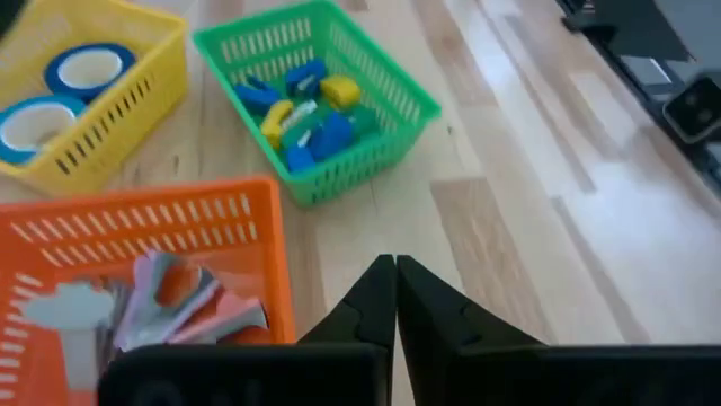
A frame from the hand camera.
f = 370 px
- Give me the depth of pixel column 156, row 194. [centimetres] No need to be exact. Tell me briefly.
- In camera coordinates, pixel column 156, row 194 has a depth of 19 cm.
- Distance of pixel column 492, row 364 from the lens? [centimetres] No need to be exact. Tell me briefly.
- Looking through the camera, pixel column 492, row 364 is about 5 cm away.
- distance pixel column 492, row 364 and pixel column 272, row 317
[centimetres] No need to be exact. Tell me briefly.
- The distance from pixel column 492, row 364 to pixel column 272, row 317 is 17 cm.
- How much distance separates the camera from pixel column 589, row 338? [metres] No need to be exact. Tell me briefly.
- The distance from the camera to pixel column 589, row 338 is 0.22 m.
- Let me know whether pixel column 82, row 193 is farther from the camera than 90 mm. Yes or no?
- yes
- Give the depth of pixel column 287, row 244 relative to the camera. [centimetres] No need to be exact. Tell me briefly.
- In this image, the depth of pixel column 287, row 244 is roughly 24 cm.
